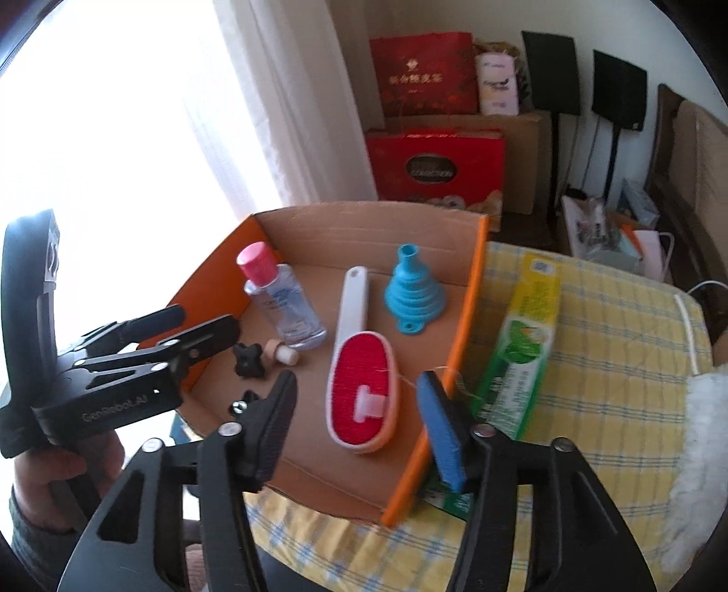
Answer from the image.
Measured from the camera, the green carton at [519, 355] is 17.3 cm away.
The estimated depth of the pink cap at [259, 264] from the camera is 21.3 cm.
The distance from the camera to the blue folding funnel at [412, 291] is 26.4 cm.
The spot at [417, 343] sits 26.3 cm from the camera.
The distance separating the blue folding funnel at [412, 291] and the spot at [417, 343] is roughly 5.0 cm.
